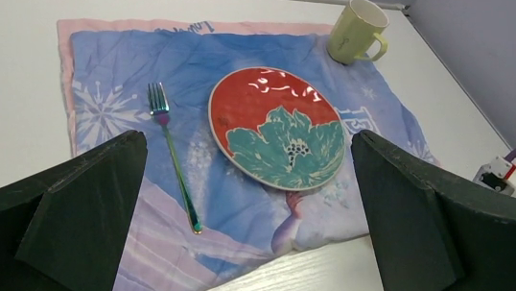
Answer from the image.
Operator: distance left right from fingers to the fork (centimeters)?
Robot: 13.5cm to the left
Operator: How far must the end effector move forward until its tips are level with the fork (centimeters)?
Robot: 22.5cm
